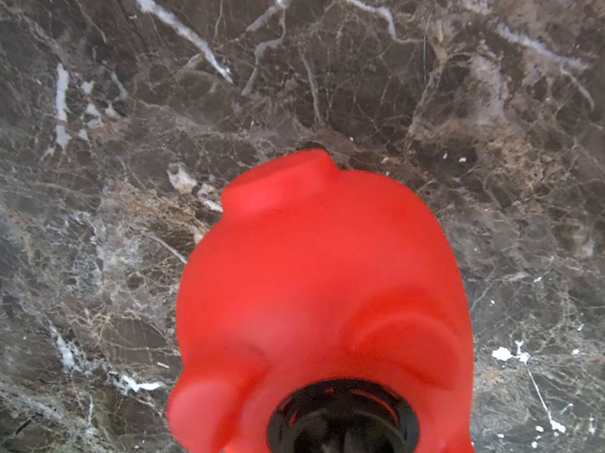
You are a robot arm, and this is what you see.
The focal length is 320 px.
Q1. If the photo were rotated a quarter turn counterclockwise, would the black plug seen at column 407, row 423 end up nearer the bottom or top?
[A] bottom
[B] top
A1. B

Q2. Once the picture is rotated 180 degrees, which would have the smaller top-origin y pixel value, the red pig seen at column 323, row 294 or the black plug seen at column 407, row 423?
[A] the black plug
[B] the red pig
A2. A

